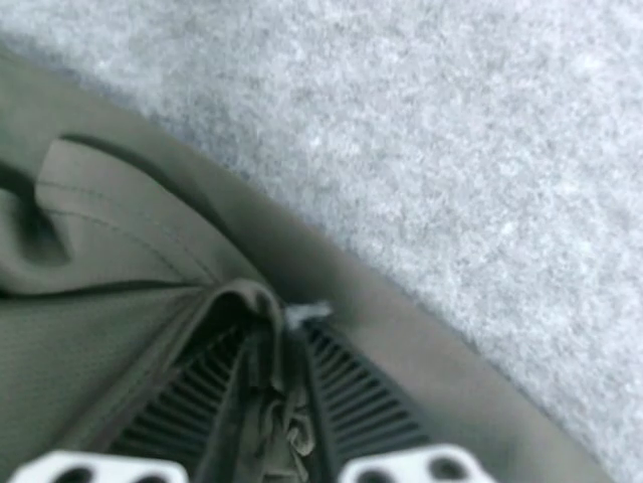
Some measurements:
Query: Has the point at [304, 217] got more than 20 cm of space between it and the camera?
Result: no
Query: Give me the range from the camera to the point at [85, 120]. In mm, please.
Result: It's 134 mm away.
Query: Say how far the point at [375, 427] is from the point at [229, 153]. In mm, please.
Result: I'd say 97 mm.
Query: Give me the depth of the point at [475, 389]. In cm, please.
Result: Roughly 13 cm from the viewpoint.
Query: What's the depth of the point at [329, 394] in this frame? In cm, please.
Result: The camera is 9 cm from the point at [329, 394].
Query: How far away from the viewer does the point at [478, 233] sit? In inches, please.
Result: Looks like 6 in.
